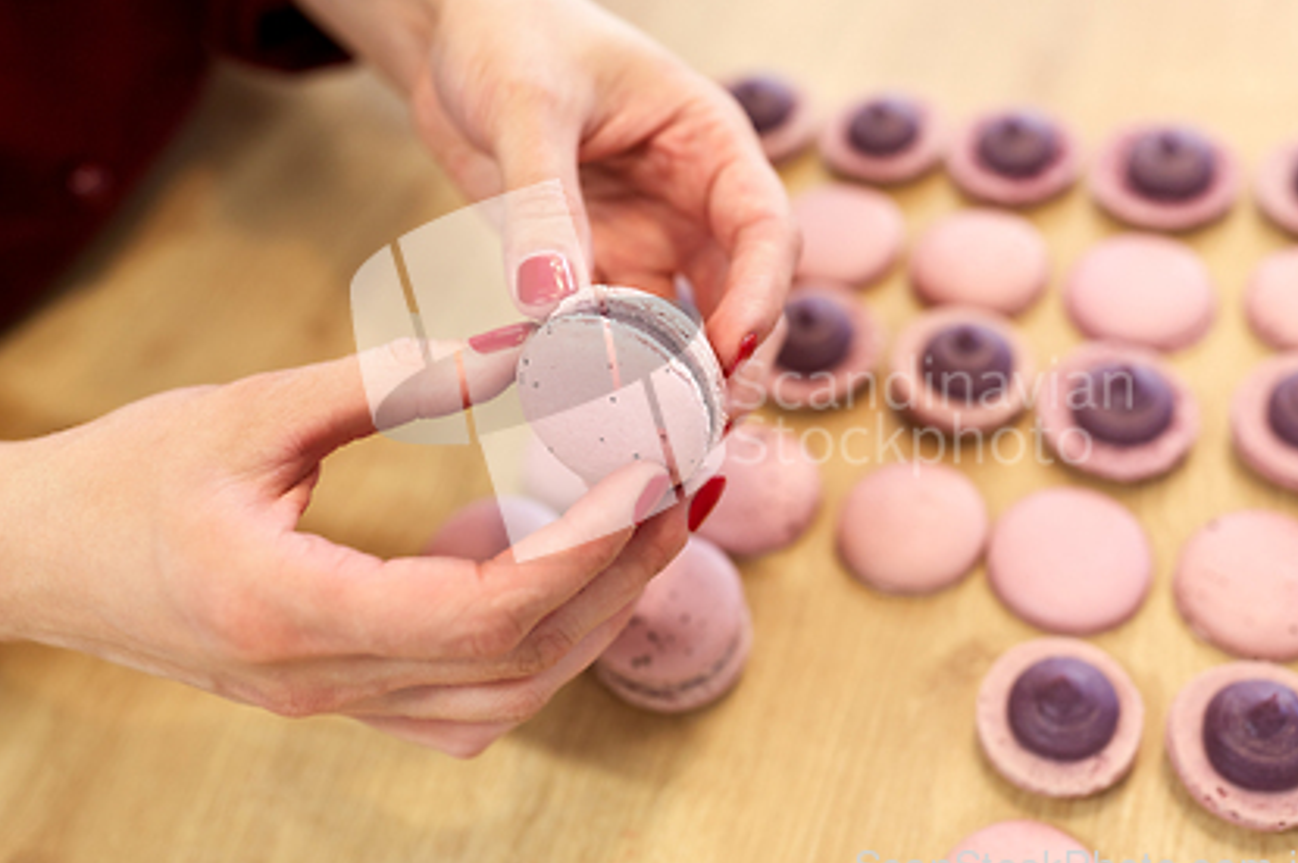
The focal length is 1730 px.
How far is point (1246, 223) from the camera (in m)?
0.52
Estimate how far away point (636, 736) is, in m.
0.42
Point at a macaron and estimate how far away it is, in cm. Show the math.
Location: (623, 386)
Endpoints: (527, 345), (724, 429)
Size in pixels = sqrt((724 - 527)**2 + (429 - 345)**2) = 214 px
Real size ~ 4.3 cm
Depth = focal length * real size / size in pixels = 1730 * 4.3 / 214 = 34.8 cm
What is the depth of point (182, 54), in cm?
53.0
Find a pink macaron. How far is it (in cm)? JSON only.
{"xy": [1258, 745], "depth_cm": 39.4}
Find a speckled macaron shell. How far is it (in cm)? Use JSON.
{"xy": [1249, 798], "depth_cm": 39.6}
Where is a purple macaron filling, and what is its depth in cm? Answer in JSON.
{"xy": [1262, 736], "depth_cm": 39.4}
